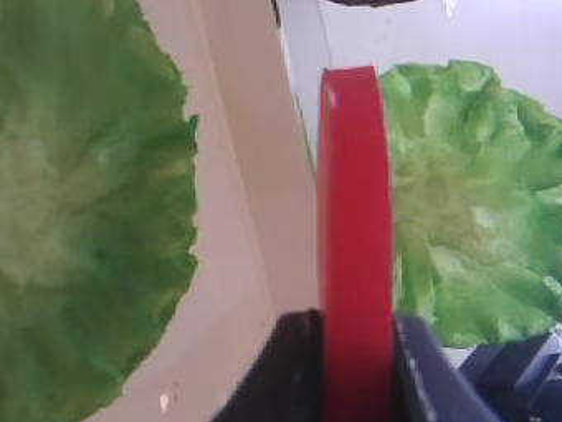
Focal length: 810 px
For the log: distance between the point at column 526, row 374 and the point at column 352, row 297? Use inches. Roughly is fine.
The distance is about 16 inches.

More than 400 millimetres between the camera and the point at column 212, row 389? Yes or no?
no

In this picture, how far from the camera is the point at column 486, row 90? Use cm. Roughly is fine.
Its depth is about 29 centimetres.

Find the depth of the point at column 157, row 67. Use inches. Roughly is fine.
I'd say 9 inches.

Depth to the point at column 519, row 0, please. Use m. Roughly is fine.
Estimated at 0.53 metres.

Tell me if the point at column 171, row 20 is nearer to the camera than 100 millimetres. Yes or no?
no

